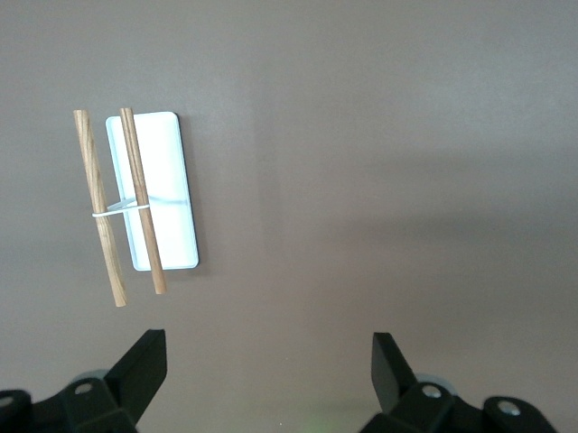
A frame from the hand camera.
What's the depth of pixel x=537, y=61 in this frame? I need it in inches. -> around 18.5 inches
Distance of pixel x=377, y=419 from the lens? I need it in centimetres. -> around 8.6 centimetres
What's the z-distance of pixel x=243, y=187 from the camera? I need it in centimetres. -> around 53.0 centimetres
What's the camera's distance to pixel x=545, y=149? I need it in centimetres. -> around 49.7 centimetres
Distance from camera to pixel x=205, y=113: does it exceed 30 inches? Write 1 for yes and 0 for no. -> 0
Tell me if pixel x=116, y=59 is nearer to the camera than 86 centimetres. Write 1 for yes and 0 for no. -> 1
